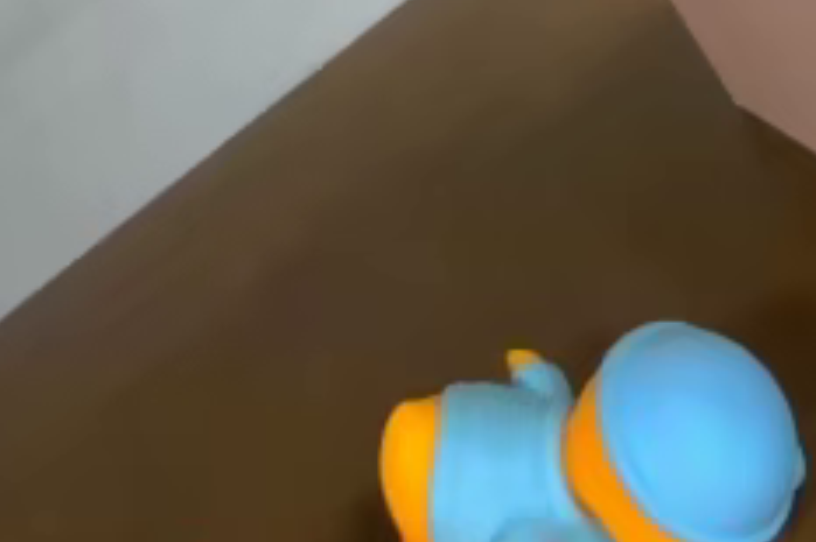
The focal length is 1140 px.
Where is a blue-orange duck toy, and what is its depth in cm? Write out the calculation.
Position in the image: (544, 477)
Endpoints: (392, 510), (792, 425)
Size in pixels = sqrt((792 - 392)^2 + (510 - 425)^2) = 409 px
Real size: about 10.1 cm
Distance from the camera = focal length * real size / size in pixels = 1140 * 10.1 / 409 = 28.2 cm
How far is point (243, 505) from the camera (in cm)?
40.2
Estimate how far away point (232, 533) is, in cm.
39.4
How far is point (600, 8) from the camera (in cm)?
49.5
